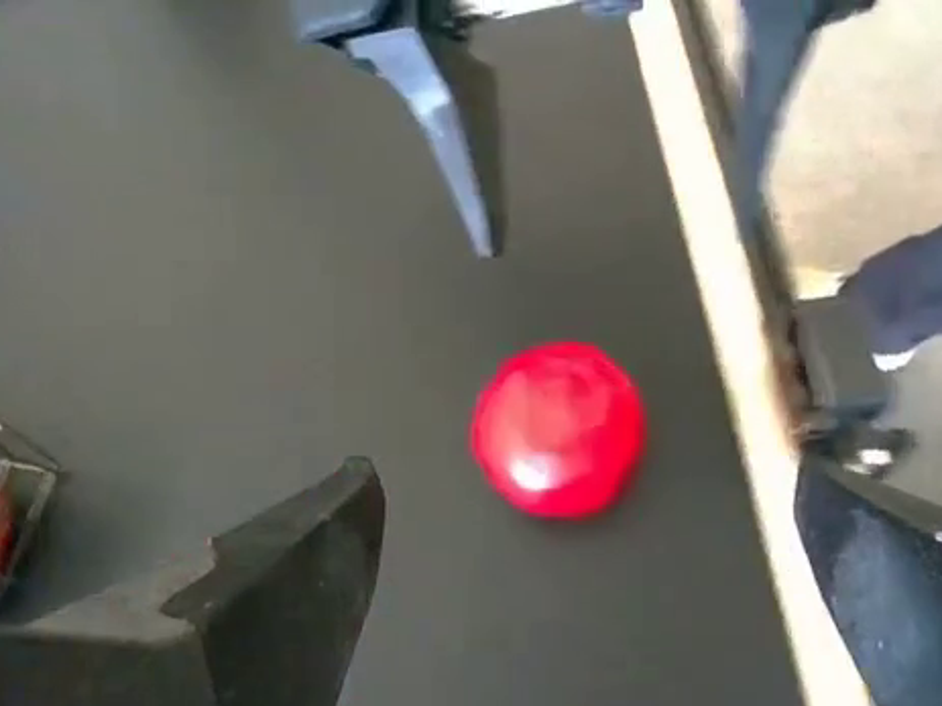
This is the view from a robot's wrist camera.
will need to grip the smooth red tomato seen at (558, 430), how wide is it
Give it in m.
0.064 m.
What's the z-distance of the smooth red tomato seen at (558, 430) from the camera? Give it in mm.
230 mm.
